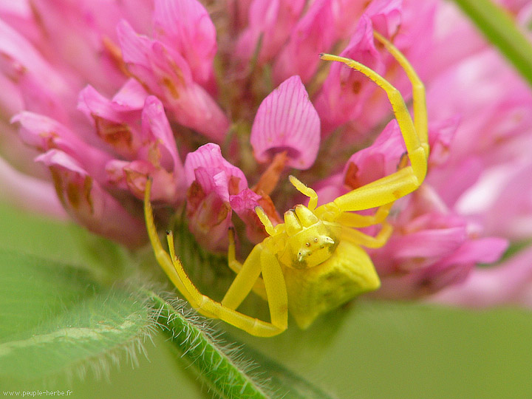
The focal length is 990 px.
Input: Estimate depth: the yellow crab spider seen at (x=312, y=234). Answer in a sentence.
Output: I'd estimate 4.4 centimeters.
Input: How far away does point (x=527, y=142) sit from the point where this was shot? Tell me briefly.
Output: Maybe 5.3 centimeters.
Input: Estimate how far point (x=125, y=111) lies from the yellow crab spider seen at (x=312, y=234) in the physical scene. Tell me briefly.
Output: Around 1.0 centimeters.
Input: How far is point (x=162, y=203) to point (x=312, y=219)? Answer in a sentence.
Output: I get 0.7 centimeters.
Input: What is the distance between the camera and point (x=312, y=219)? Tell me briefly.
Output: 4.4 centimeters or so.
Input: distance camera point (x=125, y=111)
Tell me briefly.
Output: About 4.3 centimeters.
